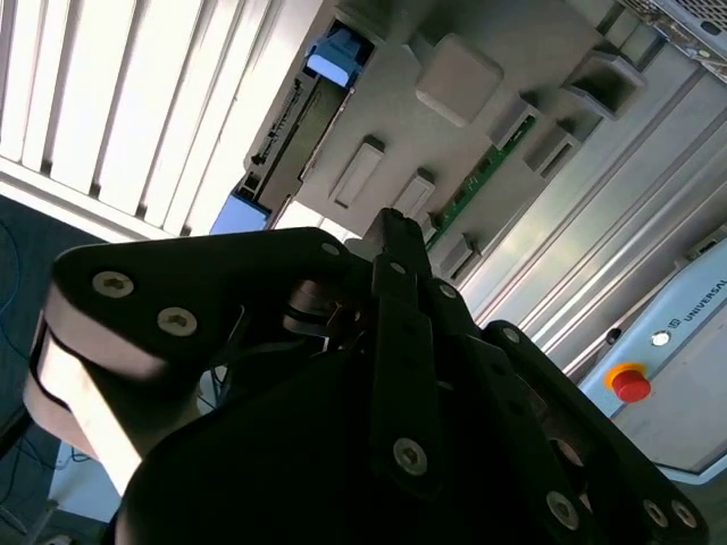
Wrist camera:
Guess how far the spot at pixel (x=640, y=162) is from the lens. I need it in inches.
Around 13.7in
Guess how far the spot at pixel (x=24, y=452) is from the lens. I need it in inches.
Around 71.1in
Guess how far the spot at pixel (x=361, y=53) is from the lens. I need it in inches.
Around 10.8in
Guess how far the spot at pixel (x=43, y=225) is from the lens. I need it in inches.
Around 52.4in
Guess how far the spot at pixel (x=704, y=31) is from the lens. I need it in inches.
Around 9.3in
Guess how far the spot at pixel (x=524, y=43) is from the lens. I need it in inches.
Around 11.8in
